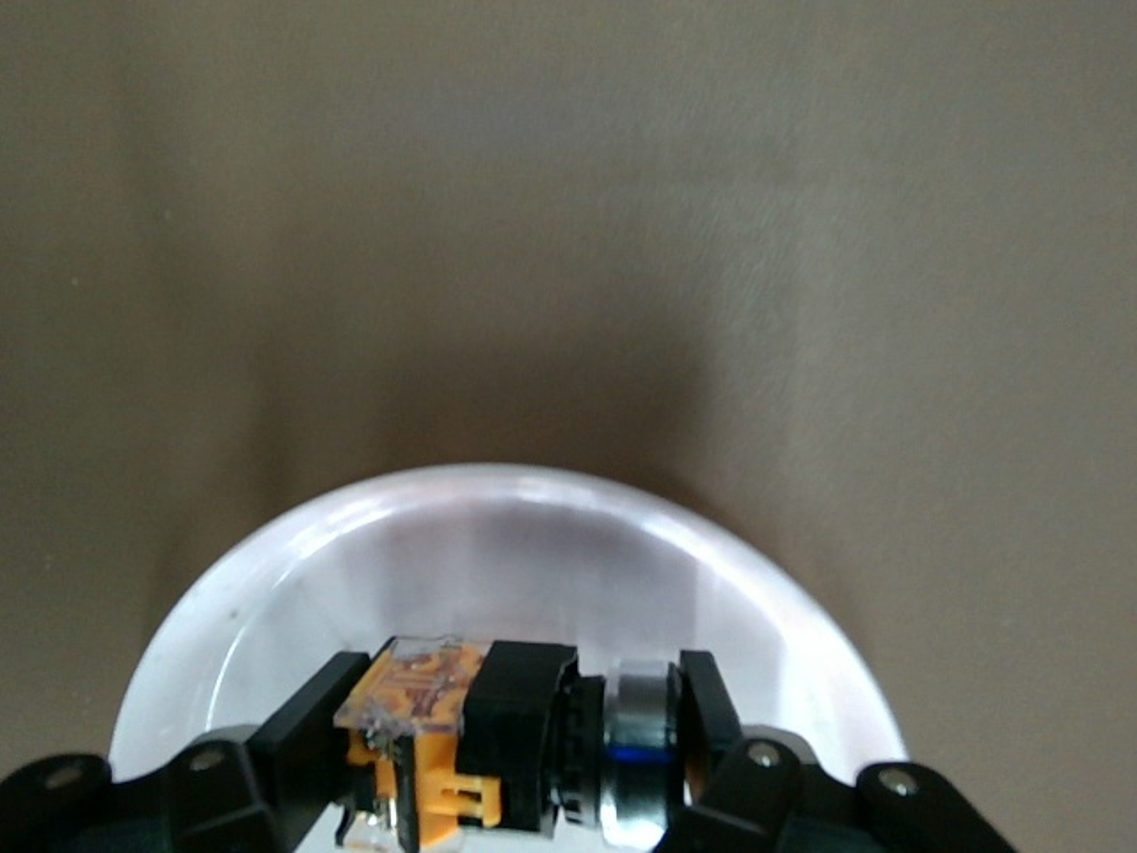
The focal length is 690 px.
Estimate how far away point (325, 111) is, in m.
0.150
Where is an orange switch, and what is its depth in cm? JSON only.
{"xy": [468, 734], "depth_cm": 12.2}
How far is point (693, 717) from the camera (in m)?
0.128
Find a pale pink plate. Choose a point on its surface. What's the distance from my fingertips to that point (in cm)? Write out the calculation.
Where the fingertips would meet: pixel (527, 679), depth ≈ 16.4 cm
Pale pink plate: pixel (516, 534), depth ≈ 15.5 cm
Ahead = object depth − fingertip depth = 15.5 − 16.4 = -0.9 cm
Right of the fingertips ≈ -0.2 cm
Down from the fingertips ≈ -3.6 cm
Straight-line distance = √(ahead² + right² + down²) = √((-0.9)² + (-0.2)² + (-3.6)²) = 3.7 cm
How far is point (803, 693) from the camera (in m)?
0.155
